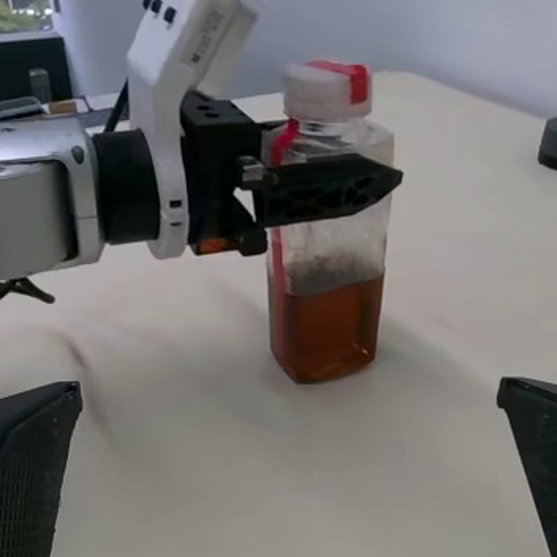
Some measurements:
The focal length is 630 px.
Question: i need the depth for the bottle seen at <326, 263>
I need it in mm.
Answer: 303 mm

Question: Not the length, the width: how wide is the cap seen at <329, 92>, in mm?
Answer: 36 mm

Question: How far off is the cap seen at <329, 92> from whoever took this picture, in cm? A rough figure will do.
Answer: 26 cm

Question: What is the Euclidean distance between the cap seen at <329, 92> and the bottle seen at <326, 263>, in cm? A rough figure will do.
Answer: 8 cm

